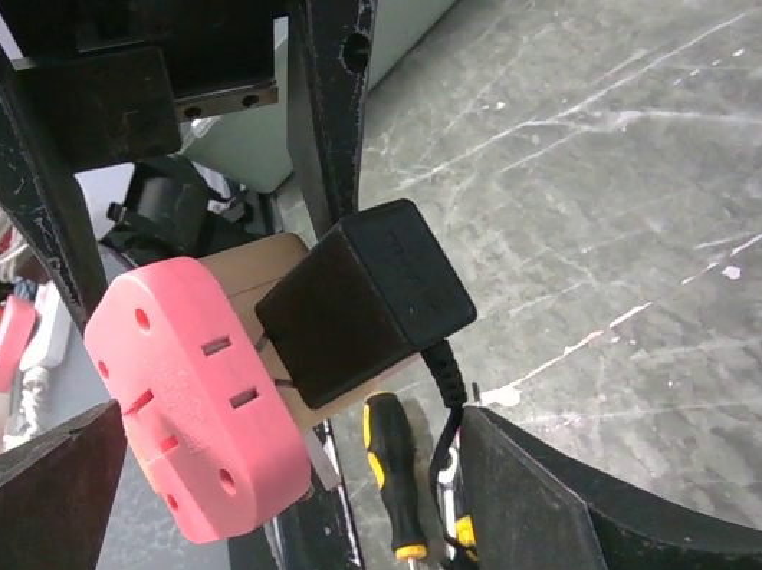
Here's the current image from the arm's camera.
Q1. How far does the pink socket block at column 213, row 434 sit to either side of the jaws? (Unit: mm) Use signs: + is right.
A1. -16

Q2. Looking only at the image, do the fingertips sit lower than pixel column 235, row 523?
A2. no

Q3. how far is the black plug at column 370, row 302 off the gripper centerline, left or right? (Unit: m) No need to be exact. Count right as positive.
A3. 0.02

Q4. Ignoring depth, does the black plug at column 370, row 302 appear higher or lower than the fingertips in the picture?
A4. higher

